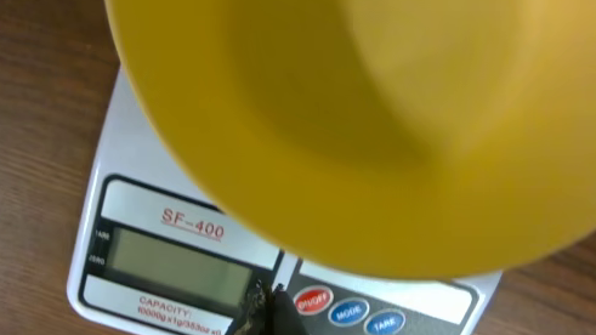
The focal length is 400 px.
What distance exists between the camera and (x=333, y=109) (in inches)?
4.59

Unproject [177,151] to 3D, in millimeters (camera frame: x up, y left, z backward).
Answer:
(3, 23, -75)

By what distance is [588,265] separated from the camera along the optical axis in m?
0.17

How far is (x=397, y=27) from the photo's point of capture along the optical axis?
0.378ft

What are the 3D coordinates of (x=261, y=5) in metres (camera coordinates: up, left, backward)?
(0.046, 0.010, -0.111)

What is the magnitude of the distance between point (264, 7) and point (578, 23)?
0.08 m

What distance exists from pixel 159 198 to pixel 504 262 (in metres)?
0.10

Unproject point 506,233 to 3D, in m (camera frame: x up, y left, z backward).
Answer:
(-0.014, -0.044, -0.086)

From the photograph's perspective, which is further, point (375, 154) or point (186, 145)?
point (375, 154)

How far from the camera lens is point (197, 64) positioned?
94 mm

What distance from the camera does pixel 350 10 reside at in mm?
114

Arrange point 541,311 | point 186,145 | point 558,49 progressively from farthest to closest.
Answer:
point 541,311 → point 558,49 → point 186,145

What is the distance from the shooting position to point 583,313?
176mm

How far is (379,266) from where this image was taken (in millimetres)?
81

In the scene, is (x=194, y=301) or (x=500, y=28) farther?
(x=194, y=301)

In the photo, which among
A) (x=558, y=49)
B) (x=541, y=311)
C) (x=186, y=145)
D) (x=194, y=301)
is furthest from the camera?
(x=541, y=311)

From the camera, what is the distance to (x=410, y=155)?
0.12 meters

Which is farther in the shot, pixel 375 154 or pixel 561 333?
pixel 561 333

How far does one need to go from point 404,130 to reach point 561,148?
0.04 metres

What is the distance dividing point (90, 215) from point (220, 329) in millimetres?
65

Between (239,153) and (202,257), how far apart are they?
65 mm

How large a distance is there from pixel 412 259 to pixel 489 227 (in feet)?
0.07

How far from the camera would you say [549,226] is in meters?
0.08
